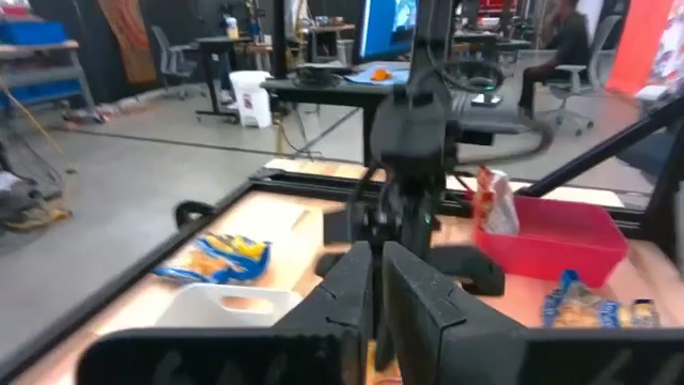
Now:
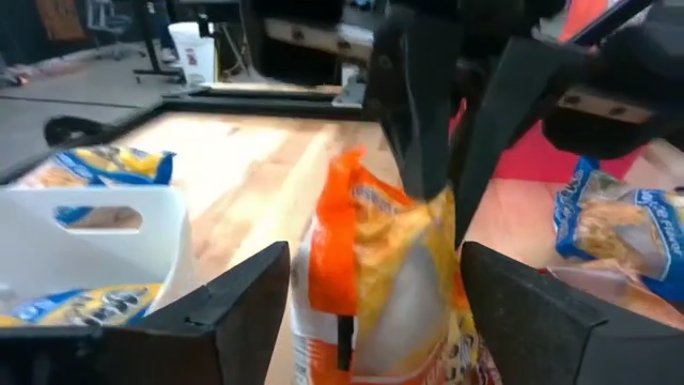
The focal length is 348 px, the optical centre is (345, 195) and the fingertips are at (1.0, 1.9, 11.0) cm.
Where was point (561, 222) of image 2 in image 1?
[545, 320]
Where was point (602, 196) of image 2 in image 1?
[579, 301]
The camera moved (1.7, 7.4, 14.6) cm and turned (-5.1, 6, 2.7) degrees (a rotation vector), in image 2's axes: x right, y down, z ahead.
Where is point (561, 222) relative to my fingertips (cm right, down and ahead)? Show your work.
Match in image 1: (545, 320)
Lens distortion: small
Without the rotation = (545, 320) rotated by (5.1, -6, -2.7) degrees = (499, 273)
Parallax in x = 499 - 561 = -62 px
Pixels from centre = 499 - 345 = 154 px
Depth = (focal length * move right - pixels from centre * move ahead) / parallax = (348 * 1.7 - 154 * 14.6) / (-62) = (591.6 - 2248.4) / (-62) = -1656.8 / (-62) = 26.7 cm
Right of the camera ~ 16.8 cm
Down from the camera ~ 2.1 cm
From the fingertips = (right, down, depth) - fingertips = (16.8, 2.1, 26.7) - (1.0, 1.9, 11.0) = (15.8, 0.2, 15.7) cm
Between the fingers? no
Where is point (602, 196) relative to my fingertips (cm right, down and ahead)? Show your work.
Match in image 1: (579, 301)
Lens distortion: small
Without the rotation = (579, 301) rotated by (5.1, -6, -2.7) degrees = (529, 253)
Parallax in x = 529 - 602 = -73 px
Pixels from centre = 529 - 345 = 184 px
Depth = (focal length * move right - pixels from centre * move ahead) / parallax = (348 * 1.7 - 184 * 14.6) / (-73) = (591.6 - 2686.4) / (-73) = -2094.8 / (-73) = 28.7 cm
Right of the camera ~ 21.5 cm
Down from the camera ~ 0.0 cm
From the fingertips = (right, down, depth) - fingertips = (21.5, 0.0, 28.7) - (1.0, 1.9, 11.0) = (20.5, -1.9, 17.7) cm
Between the fingers? no
